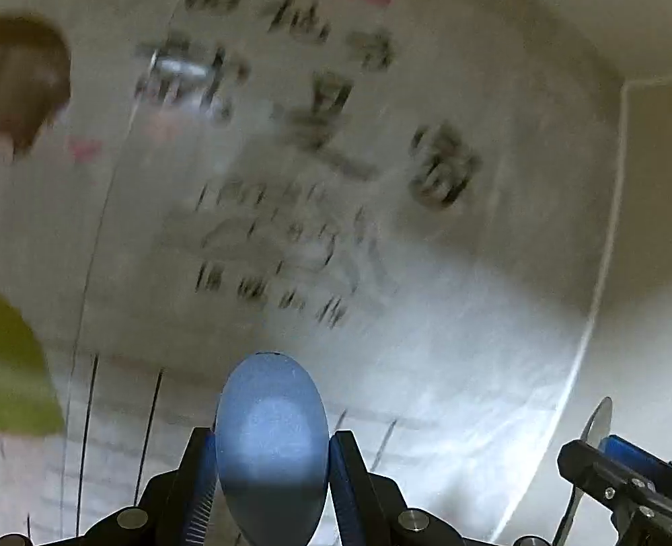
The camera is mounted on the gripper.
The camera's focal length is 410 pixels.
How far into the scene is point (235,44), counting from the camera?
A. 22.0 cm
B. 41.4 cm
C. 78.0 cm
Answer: A
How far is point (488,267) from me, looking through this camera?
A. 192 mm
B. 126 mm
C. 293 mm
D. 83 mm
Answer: C
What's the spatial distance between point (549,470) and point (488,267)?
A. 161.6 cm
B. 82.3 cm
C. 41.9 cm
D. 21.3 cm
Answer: D
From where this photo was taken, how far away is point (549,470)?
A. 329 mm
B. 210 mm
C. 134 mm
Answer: A
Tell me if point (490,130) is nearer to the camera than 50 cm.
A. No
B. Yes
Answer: B
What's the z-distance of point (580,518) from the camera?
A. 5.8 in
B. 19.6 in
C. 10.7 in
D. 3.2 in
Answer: C
